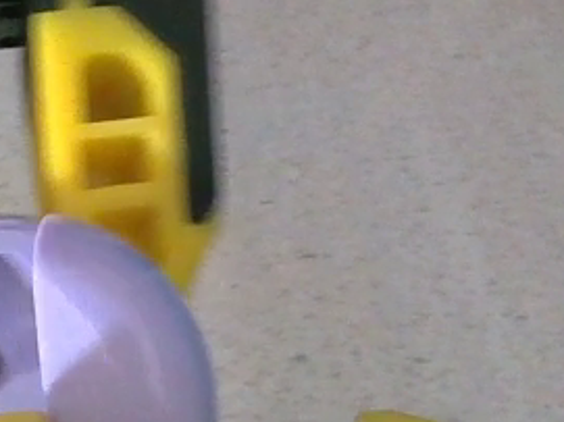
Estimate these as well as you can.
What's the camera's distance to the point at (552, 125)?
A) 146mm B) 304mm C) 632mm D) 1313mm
C)
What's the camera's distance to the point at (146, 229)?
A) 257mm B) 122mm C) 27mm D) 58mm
B)
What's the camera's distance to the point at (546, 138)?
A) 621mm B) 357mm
A)
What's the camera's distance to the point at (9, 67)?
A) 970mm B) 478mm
B)
